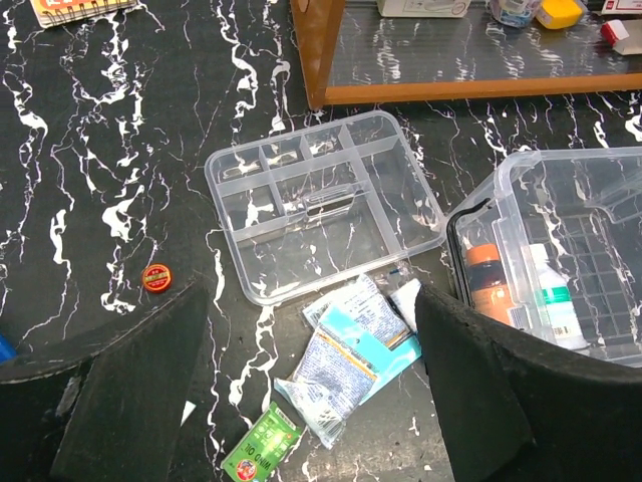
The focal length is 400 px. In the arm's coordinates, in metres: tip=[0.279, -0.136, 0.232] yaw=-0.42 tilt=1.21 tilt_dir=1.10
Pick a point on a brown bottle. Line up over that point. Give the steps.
Brown bottle: at (487, 278)
Going straight down, the gripper lands at: (278, 344)
Error right in the picture ≈ 0.183 m
Error up in the picture ≈ 0.056 m
Picture right, in the arm's axes = (cos(yaw), sin(yaw)) = (cos(-0.42), sin(-0.42)) = (0.913, -0.408)
Picture up, in the arm's axes = (-sin(yaw), cos(yaw)) = (0.408, 0.913)
Move = error right · picture right + error up · picture up = 0.183 · (0.913, -0.408) + 0.056 · (0.408, 0.913) = (0.190, -0.024) m
New position = tip + move = (0.279, -0.136) + (0.190, -0.024) = (0.469, -0.160) m
Distance to move = √(0.190² + (-0.024)²) = 0.192 m
Lined up before the move (within 0.02 m)? 0.192 ≥ 0.02, so no
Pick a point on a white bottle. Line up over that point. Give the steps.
White bottle: at (565, 323)
Going straight down, the gripper lands at: (278, 344)
Error right in the picture ≈ 0.246 m
Error up in the picture ≈ 0.017 m
Picture right, in the arm's axes = (cos(yaw), sin(yaw)) = (cos(-0.42), sin(-0.42)) = (0.913, -0.408)
Picture up, in the arm's axes = (-sin(yaw), cos(yaw)) = (0.408, 0.913)
Move = error right · picture right + error up · picture up = 0.246 · (0.913, -0.408) + 0.017 · (0.408, 0.913) = (0.232, -0.085) m
New position = tip + move = (0.279, -0.136) + (0.232, -0.085) = (0.511, -0.221) m
Distance to move = √(0.232² + (-0.085)²) = 0.247 m
Lined up before the move (within 0.02 m)? 0.247 ≥ 0.02, so no
